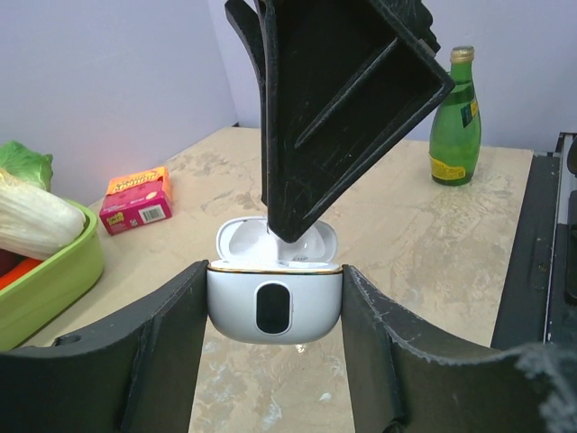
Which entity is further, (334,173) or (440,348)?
(334,173)

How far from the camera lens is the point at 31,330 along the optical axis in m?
0.404

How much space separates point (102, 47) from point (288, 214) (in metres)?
0.696

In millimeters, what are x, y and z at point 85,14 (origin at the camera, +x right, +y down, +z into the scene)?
(-365, -357, 607)

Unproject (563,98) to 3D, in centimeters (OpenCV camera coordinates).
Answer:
(42.9, -19.2, 55.2)

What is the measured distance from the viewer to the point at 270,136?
0.401ft

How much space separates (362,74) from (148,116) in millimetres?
736

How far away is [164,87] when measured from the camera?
0.766 m

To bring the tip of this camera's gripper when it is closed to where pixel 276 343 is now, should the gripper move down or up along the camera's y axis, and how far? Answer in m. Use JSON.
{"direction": "down", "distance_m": 0.022}

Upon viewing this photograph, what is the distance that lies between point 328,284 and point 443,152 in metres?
0.435

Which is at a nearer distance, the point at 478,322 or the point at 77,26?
the point at 478,322

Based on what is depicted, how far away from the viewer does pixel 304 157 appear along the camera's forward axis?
12.6cm

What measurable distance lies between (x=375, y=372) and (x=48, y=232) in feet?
1.416

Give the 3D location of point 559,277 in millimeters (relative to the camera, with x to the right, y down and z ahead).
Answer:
(269, 59, 352)

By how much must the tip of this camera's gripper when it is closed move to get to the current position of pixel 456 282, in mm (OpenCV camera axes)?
(181, 43, 224)

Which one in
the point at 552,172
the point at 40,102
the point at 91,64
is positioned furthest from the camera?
the point at 91,64

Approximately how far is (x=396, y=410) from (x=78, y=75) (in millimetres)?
743

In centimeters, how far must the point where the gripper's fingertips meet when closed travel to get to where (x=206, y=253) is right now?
35.8

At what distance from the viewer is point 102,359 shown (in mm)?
62

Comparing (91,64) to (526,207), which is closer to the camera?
(526,207)

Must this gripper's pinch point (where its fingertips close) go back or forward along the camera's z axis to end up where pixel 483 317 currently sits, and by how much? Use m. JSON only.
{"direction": "forward", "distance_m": 0.185}

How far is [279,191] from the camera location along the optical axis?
5.08 inches

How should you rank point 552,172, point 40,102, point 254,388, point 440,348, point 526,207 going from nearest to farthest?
point 440,348 → point 254,388 → point 526,207 → point 552,172 → point 40,102

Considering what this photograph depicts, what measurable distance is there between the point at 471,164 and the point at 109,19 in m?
0.679

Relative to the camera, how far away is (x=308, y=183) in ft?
0.422

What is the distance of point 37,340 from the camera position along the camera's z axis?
15.88 inches

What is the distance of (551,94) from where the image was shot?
55.7 cm
